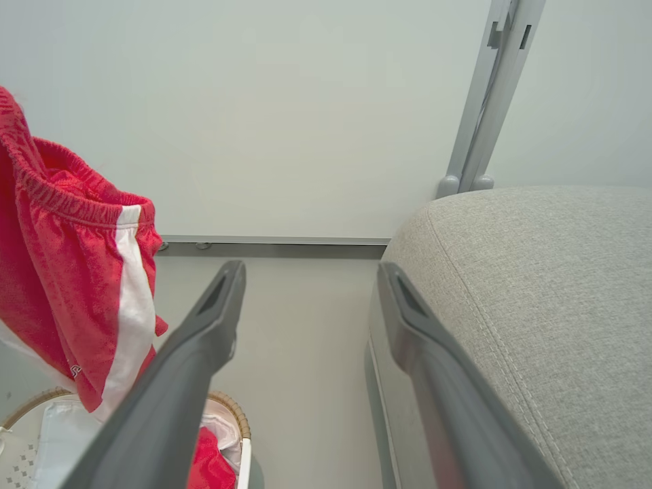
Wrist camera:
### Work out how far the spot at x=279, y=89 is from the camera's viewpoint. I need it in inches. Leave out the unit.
22.4

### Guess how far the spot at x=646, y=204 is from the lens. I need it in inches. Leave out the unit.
14.3

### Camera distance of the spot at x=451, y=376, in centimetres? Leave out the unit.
7.0

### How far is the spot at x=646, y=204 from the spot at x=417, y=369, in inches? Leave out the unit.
17.1

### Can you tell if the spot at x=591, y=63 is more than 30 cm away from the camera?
yes

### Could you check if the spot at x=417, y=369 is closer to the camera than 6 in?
yes

